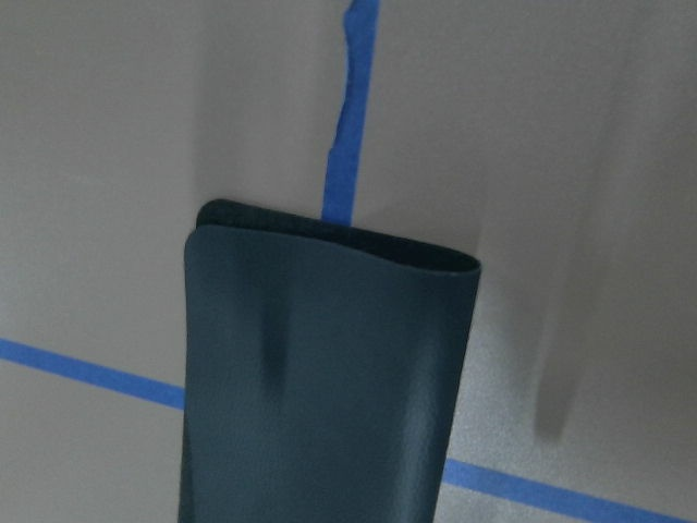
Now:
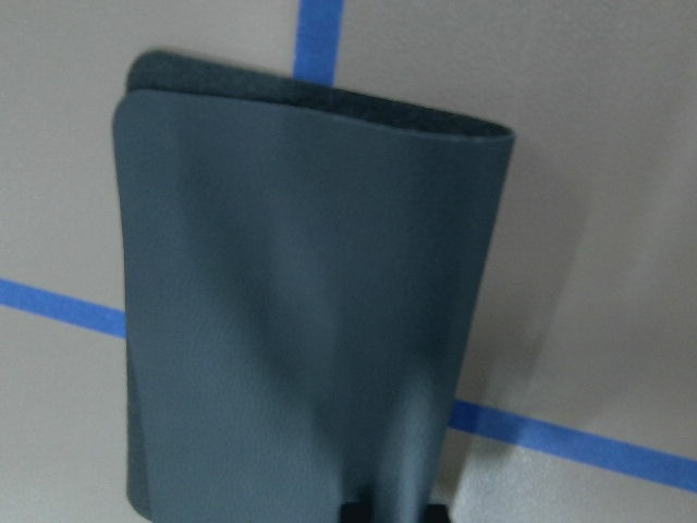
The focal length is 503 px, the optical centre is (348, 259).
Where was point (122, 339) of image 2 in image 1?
[181, 410]
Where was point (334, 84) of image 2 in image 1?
[351, 225]
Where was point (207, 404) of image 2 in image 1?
[251, 465]
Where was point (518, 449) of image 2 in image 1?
[506, 502]
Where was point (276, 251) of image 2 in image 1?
[308, 345]
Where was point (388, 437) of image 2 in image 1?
[397, 492]
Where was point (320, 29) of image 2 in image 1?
[342, 187]
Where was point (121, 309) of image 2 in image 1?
[181, 387]
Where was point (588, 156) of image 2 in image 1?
[539, 277]
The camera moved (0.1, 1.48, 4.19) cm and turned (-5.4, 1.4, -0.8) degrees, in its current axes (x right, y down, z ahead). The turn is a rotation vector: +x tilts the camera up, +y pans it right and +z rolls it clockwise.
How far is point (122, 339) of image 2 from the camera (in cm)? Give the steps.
Same point in image 1: (181, 410)
Lens distortion: small
Without the rotation = (181, 410) rotated by (5.4, -1.4, 0.8) degrees = (170, 358)
Shift in x = 170 − 122 = 48 px
Pixels from centre = 170 − 348 = -178 px
Depth = (focal length × move right − pixels from centre × move ahead) / shift = (503 × 0.1 − (-178) × 4.19) / 48 = (50.3 − (-745.82)) / 48 = 796.12 / 48 = 16.6 cm
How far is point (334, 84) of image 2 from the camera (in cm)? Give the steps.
Same point in image 1: (351, 225)
Lens distortion: small
Without the rotation = (351, 225) rotated by (5.4, -1.4, 0.8) degrees = (339, 177)
Shift in y = 177 − 84 = 93 px
Pixels from centre = 177 − 259 = -82 px
Depth = (focal length × move down − pixels from centre × move ahead) / shift = (503 × 1.48 − (-82) × 4.19) / 93 = (744.44 − (-343.58)) / 93 = 1088.02 / 93 = 11.7 cm
